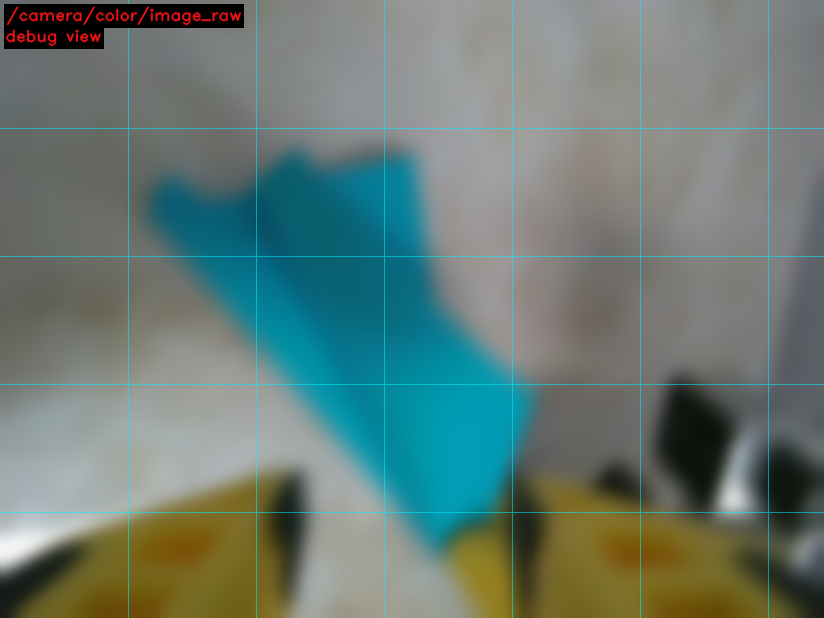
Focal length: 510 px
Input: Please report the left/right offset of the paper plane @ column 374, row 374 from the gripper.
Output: 0.010 m left
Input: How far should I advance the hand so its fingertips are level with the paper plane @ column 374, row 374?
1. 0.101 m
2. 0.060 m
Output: 2
